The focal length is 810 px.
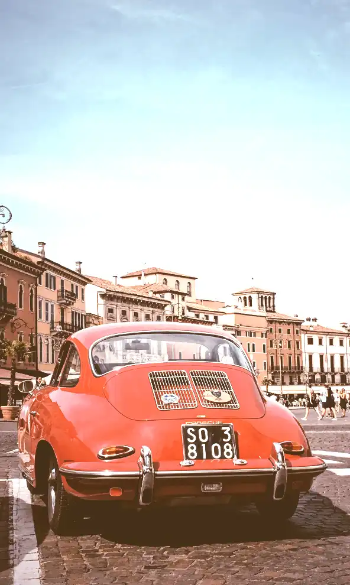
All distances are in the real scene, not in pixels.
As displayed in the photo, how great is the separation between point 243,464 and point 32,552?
1.66m

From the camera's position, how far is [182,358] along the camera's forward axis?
693 centimetres

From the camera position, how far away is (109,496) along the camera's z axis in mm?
5832

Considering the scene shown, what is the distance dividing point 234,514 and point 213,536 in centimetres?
126

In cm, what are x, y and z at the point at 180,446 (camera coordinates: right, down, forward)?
(4, 112, 589)

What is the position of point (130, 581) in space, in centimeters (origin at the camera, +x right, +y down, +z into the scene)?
(-27, 178, 498)

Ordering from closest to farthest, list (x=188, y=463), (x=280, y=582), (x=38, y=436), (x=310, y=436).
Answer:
(x=280, y=582) < (x=188, y=463) < (x=38, y=436) < (x=310, y=436)

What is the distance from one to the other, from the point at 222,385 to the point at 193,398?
340 mm

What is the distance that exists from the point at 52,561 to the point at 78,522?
1524 mm

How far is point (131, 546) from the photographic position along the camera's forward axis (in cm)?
602

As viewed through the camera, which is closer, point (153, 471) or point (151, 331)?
point (153, 471)

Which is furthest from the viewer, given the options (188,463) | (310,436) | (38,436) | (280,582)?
(310,436)

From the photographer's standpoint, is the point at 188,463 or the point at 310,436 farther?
the point at 310,436

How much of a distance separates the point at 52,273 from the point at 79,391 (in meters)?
66.1

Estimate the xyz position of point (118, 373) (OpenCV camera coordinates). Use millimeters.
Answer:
(-445, 640, 6371)

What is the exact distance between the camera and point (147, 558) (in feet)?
18.4

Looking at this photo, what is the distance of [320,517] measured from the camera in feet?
24.0

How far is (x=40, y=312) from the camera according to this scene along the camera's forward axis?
68.9 m

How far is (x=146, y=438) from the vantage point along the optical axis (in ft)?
19.3

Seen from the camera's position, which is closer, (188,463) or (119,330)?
(188,463)

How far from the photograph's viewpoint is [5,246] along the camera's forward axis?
211 ft

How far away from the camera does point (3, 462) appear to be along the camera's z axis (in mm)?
14023

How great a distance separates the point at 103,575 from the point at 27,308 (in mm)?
61509
